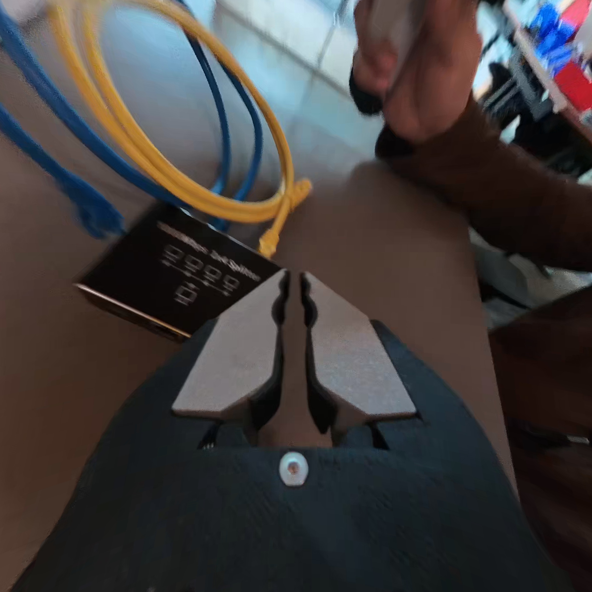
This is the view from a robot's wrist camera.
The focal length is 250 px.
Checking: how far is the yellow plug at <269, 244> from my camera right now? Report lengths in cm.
16.2

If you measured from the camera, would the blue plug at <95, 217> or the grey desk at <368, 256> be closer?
blue plug

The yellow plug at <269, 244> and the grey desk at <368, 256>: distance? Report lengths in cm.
11.3

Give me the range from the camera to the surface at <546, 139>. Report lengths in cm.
170.9

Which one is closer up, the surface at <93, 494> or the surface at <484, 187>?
surface at <93, 494>

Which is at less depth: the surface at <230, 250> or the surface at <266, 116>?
surface at <230, 250>

